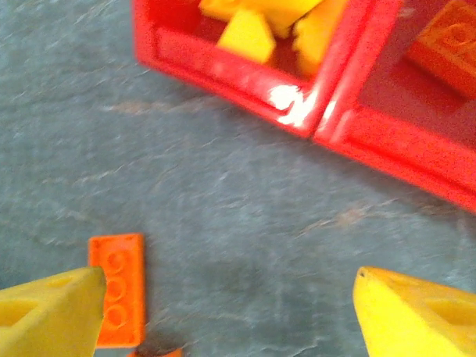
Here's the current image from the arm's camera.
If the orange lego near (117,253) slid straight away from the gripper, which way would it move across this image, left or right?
Left

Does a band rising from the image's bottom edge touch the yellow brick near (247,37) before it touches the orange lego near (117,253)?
No

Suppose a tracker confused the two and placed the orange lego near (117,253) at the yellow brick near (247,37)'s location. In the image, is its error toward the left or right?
Right

